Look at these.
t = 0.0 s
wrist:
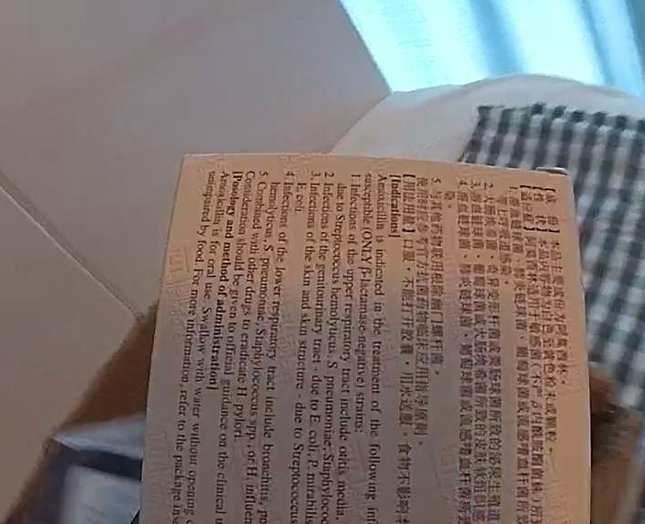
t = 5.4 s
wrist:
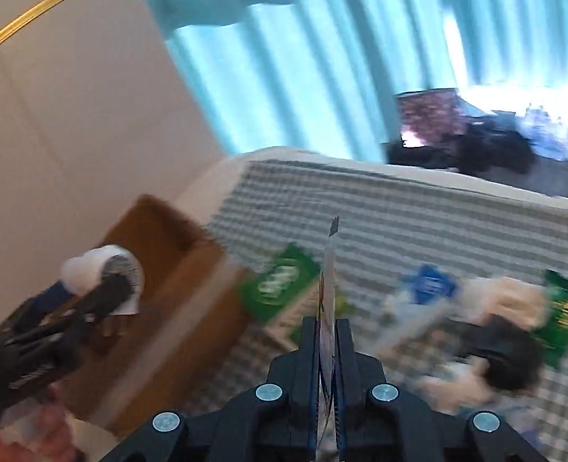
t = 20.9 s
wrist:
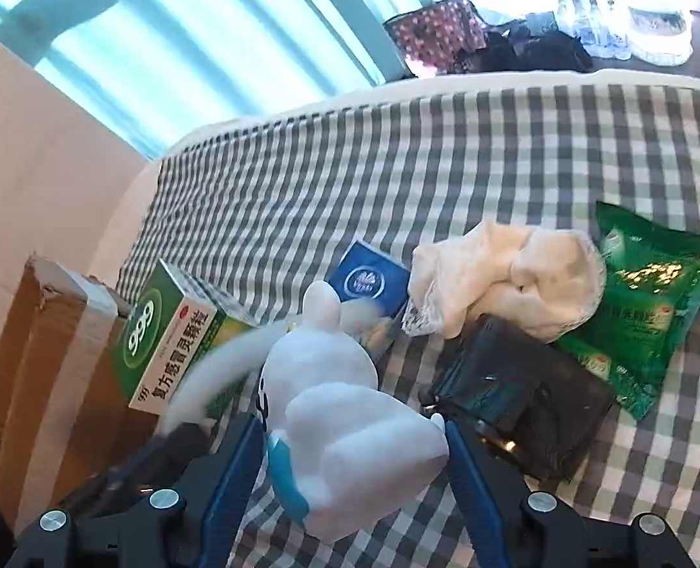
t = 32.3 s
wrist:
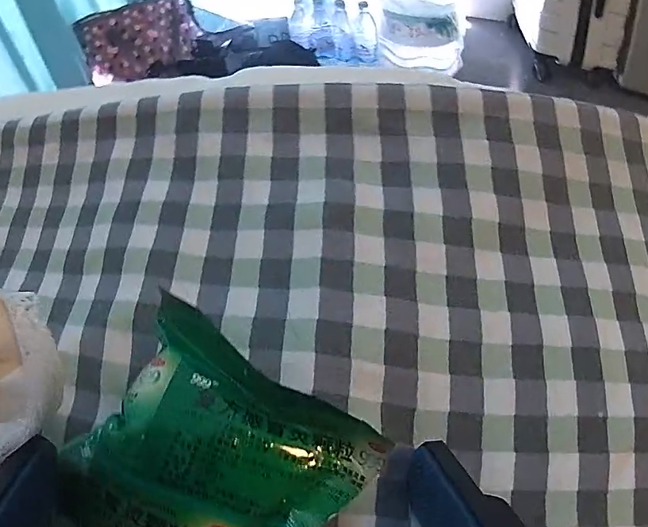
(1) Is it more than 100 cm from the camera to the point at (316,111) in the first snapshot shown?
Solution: Nope
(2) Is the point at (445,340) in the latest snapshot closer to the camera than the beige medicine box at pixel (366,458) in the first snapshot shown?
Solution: Nope
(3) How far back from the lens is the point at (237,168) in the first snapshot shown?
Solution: 10.0 cm
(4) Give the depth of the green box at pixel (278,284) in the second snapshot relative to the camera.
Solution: 33.7 cm
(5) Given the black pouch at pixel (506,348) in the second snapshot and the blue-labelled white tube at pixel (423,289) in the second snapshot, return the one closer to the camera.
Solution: The black pouch
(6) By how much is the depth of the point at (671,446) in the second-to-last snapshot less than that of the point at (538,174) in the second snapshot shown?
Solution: 86.4 cm
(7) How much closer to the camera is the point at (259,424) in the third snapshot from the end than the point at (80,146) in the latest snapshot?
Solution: 10.8 cm
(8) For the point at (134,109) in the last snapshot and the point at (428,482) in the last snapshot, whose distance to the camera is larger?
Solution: The point at (134,109) in the last snapshot
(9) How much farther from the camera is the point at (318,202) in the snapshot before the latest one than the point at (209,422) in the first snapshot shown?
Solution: 26.7 cm
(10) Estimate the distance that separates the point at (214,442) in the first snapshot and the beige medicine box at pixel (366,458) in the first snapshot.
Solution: 2.3 cm
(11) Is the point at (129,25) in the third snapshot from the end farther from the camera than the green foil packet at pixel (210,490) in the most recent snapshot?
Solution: Yep
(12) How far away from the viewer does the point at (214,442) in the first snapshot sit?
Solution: 8.2 cm
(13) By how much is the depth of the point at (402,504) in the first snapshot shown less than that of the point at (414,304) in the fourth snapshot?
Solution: 6.8 cm
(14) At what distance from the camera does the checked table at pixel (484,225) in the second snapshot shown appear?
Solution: 35.8 cm
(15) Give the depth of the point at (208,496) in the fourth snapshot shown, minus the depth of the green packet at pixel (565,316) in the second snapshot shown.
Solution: -12.3 cm
